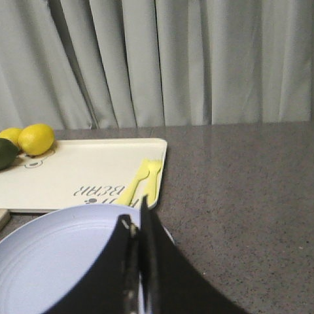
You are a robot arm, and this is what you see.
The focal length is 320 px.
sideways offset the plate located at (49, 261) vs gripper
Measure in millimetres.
107 millimetres to the left
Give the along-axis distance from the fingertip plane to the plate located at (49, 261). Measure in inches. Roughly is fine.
About 9 inches
